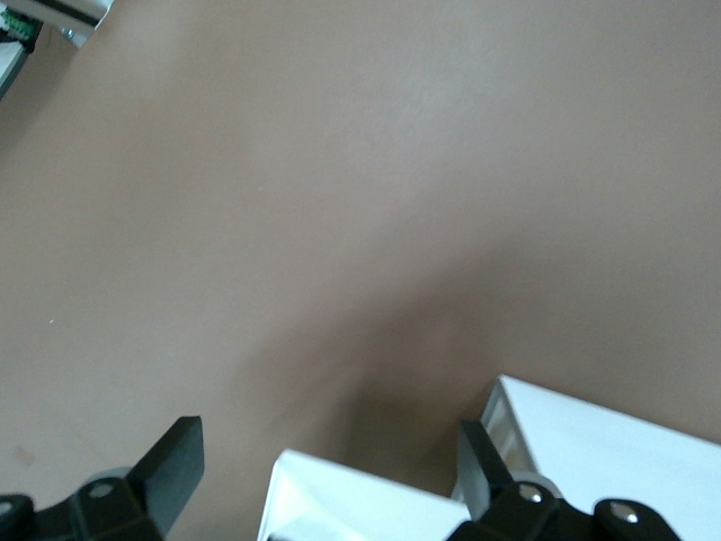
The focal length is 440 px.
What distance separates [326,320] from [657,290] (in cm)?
34.8

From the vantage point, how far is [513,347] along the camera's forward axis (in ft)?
1.556

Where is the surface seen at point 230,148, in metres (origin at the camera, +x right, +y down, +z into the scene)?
(-0.142, -0.133, 0.465)

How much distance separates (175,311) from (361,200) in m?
0.261

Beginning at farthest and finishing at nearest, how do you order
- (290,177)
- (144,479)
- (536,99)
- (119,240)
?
(119,240)
(290,177)
(536,99)
(144,479)

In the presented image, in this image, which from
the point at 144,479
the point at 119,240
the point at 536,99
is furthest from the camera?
the point at 119,240

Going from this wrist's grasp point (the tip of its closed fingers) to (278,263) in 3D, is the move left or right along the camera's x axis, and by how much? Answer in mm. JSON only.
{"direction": "left", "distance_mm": 84}

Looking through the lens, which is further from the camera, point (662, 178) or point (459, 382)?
point (459, 382)

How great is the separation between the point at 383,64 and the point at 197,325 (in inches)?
14.04

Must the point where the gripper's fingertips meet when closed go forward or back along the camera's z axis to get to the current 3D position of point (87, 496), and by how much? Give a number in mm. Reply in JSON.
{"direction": "back", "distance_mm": 60}

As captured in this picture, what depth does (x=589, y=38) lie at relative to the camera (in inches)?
15.63

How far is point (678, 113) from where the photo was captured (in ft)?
1.316

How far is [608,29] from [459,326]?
316 mm

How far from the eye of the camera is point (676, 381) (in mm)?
459

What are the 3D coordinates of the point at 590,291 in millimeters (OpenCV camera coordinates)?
(236, 20, 449)

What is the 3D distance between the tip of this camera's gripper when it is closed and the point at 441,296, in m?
0.324

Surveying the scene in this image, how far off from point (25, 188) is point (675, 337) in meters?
0.742

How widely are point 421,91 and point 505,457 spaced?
35.2 centimetres

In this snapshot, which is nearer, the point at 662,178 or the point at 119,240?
the point at 662,178

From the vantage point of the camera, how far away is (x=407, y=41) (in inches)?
16.48

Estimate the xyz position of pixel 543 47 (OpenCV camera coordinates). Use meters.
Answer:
(0.168, -0.210, 0.404)

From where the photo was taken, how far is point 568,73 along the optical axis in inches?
15.98

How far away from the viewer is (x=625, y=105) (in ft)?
1.330

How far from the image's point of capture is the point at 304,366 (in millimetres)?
513

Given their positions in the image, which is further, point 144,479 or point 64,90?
point 64,90

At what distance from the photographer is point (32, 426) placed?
1.933 ft

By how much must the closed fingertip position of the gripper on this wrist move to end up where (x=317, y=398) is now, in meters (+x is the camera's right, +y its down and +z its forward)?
(-0.044, 0.091, 0.357)
